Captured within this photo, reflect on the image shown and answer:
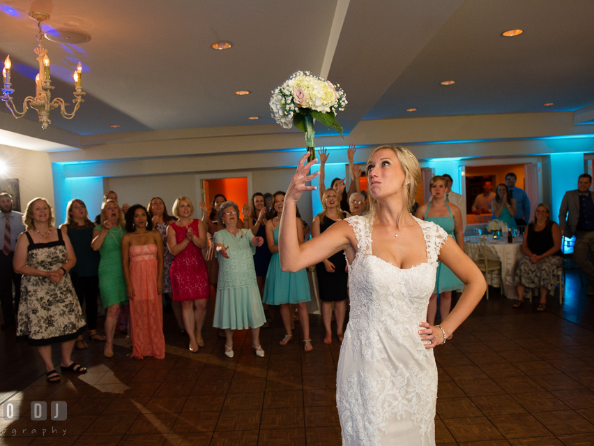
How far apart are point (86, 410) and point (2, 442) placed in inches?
23.0

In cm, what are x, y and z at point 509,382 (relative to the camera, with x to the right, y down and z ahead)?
(181, 136, 373)

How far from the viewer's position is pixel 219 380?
3.99m

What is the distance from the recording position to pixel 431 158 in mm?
9457

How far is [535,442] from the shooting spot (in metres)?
2.80

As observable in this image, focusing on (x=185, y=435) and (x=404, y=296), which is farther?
(x=185, y=435)

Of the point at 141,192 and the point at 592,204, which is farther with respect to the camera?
the point at 141,192

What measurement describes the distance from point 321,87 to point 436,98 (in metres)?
6.13

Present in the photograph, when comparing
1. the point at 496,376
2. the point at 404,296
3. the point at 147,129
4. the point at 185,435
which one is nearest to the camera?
the point at 404,296

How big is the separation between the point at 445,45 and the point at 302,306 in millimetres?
3198

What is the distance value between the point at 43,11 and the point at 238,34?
158 centimetres

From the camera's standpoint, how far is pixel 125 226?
4955mm

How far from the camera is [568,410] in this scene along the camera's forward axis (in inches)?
126

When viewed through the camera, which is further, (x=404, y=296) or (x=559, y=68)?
(x=559, y=68)

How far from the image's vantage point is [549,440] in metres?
2.81

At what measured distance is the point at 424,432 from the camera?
1.85 m

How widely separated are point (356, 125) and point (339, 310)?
15.3 ft

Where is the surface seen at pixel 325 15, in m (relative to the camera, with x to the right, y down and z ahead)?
(0.24, -1.76, 3.68)

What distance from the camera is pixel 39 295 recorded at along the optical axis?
400 centimetres

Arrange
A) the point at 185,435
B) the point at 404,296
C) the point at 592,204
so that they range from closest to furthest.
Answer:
the point at 404,296 < the point at 185,435 < the point at 592,204

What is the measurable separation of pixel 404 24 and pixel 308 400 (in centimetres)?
309

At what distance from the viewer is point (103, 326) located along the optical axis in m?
6.10

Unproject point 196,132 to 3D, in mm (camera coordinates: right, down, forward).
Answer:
(-2003, -1813, 8635)
